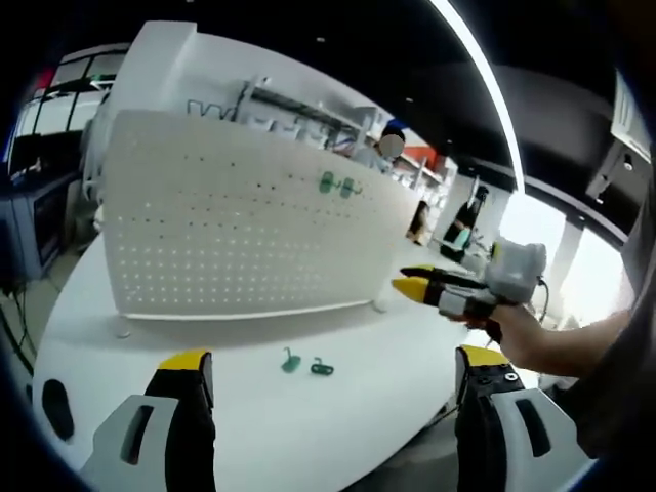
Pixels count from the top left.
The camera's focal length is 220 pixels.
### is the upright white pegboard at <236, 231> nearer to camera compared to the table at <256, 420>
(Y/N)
N

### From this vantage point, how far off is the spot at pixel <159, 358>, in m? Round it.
Around 0.25 metres.

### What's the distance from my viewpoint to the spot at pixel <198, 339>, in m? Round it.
Maybe 0.33 metres.

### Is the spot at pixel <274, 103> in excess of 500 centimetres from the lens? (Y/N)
N

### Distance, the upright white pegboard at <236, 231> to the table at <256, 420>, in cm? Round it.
About 31 centimetres, straight-line.

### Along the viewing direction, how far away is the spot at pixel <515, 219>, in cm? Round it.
The depth is 380 centimetres.

